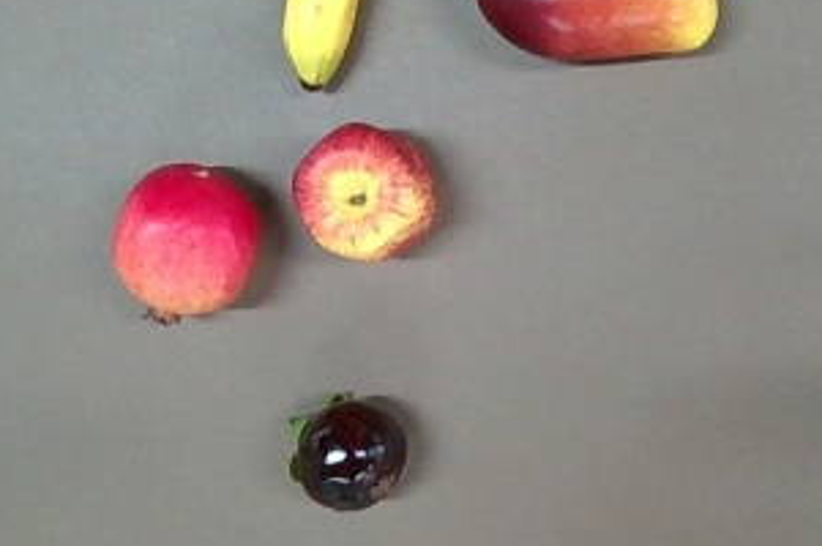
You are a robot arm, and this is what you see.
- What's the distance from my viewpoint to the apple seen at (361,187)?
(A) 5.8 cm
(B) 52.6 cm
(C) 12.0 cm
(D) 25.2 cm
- B
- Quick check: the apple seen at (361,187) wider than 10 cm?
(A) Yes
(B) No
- B
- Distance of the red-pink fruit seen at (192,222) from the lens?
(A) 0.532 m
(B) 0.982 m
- A
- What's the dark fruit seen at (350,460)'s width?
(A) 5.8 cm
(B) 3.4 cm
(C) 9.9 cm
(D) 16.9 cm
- A
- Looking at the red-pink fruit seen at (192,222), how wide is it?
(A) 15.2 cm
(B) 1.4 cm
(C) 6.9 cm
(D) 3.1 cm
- C
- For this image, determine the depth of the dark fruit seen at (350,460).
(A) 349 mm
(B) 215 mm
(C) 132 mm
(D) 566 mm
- D
